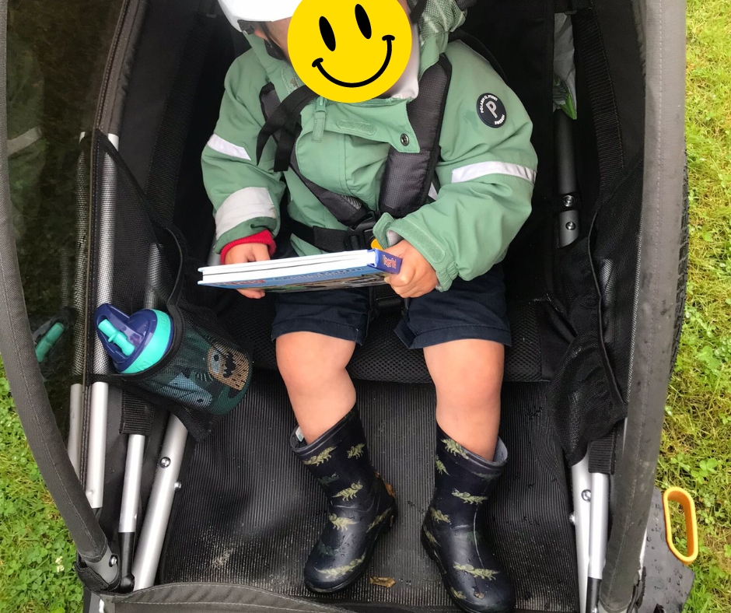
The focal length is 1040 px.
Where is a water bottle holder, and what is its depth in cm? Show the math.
Location: (162, 288)
Endpoints: (95, 134), (211, 428)
Apparent span = √((211 - 95)² + (428 - 134)²) = 316 px
Physical span ≈ 31.2 cm
Depth = focal length × physical span / apparent span = 1040 × 31.2 / 316 = 102.7 cm
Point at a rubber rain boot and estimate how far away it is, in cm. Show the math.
Location: (344, 504)
Endpoints: (343, 588), (354, 408)
Apparent span = √((354 - 343)² + (588 - 408)²) = 180 px
Physical span ≈ 18.4 cm
Depth = focal length × physical span / apparent span = 1040 × 18.4 / 180 = 106.3 cm
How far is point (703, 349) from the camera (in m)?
1.319
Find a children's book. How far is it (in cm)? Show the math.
Location: (306, 272)
Endpoints: (198, 281), (400, 266)
Apparent span = √((400 - 198)² + (281 - 266)²) = 203 px
Physical span ≈ 17.6 cm
Depth = focal length × physical span / apparent span = 1040 × 17.6 / 203 = 90.2 cm
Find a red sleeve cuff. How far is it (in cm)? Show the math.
Location: (251, 239)
Endpoints: (221, 250), (273, 238)
Apparent span = √((273 - 221)² + (250 - 238)²) = 53 px
Physical span ≈ 5.6 cm
Depth = focal length × physical span / apparent span = 1040 × 5.6 / 53 = 109.9 cm
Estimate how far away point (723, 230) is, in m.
1.394
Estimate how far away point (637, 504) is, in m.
0.828
